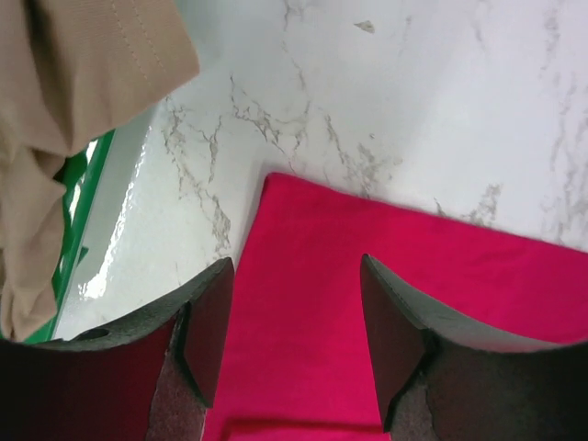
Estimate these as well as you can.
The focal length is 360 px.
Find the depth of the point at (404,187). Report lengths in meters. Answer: 0.245 meters.
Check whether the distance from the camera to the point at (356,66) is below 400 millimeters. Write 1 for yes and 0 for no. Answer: 1
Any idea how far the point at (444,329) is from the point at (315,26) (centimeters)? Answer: 18.0 centimeters.
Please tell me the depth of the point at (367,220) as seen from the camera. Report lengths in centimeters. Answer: 24.3 centimeters.
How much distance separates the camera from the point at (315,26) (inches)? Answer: 7.8 inches.
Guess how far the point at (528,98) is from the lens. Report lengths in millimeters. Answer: 247 millimeters.
